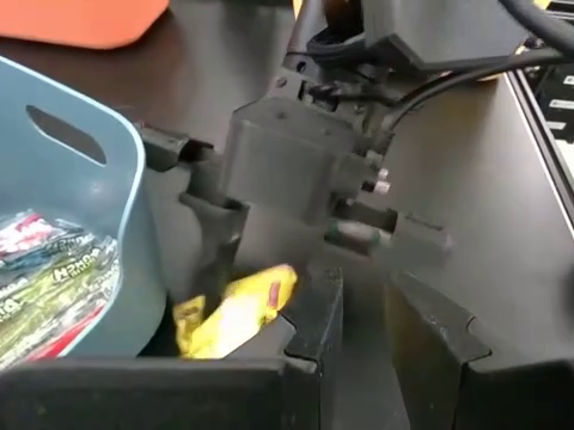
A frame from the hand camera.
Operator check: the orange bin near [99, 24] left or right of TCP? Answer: Left
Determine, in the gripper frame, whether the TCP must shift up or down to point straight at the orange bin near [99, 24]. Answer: Up
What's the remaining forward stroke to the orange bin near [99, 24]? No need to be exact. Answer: 34cm
